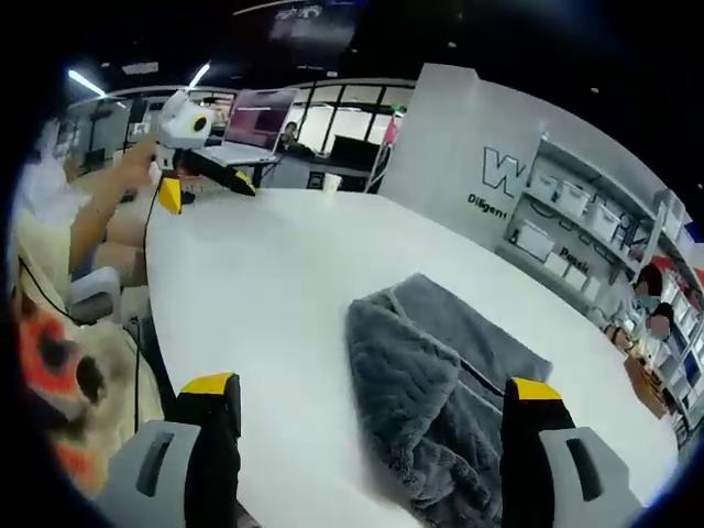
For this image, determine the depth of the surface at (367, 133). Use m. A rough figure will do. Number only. 3.5
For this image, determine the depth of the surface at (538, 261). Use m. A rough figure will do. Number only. 1.8
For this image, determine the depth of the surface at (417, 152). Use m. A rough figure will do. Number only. 2.5
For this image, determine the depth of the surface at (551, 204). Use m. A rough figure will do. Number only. 1.5
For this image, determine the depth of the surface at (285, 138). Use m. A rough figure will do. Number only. 2.7
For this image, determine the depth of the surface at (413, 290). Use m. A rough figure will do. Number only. 0.4
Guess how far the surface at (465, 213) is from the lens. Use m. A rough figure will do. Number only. 2.5
